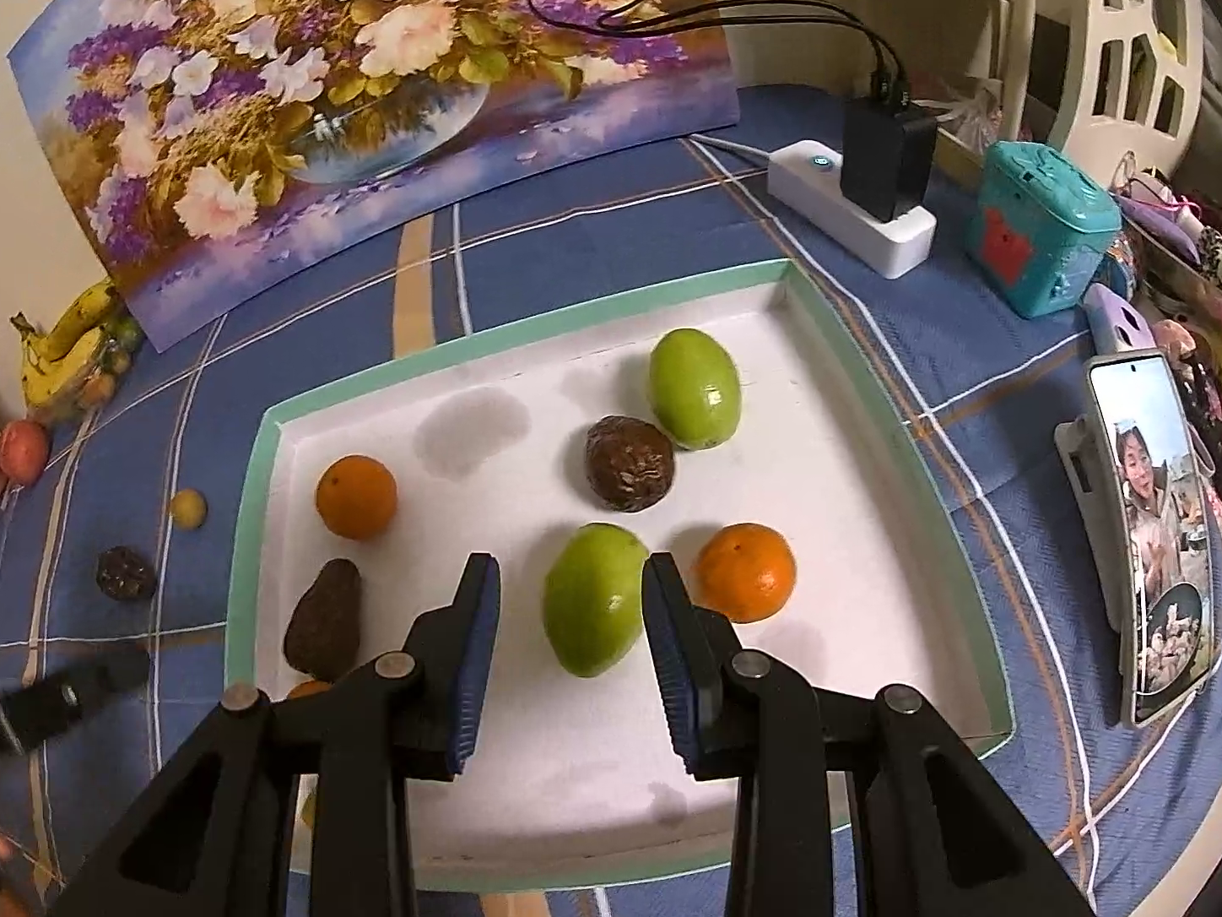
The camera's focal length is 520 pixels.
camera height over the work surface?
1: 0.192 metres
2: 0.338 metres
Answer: 1: 0.192 metres
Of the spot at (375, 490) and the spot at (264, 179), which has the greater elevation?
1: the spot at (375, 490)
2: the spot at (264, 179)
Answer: 2: the spot at (264, 179)
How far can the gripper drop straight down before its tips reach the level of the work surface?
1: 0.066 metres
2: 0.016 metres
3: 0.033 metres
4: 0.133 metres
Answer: 1: 0.066 metres
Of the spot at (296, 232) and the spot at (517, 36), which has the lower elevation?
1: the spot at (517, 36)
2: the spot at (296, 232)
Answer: 2: the spot at (296, 232)
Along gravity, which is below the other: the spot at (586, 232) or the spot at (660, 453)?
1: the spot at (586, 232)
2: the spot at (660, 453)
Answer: 1: the spot at (586, 232)
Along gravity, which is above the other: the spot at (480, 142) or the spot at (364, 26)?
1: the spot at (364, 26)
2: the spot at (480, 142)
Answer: 1: the spot at (364, 26)
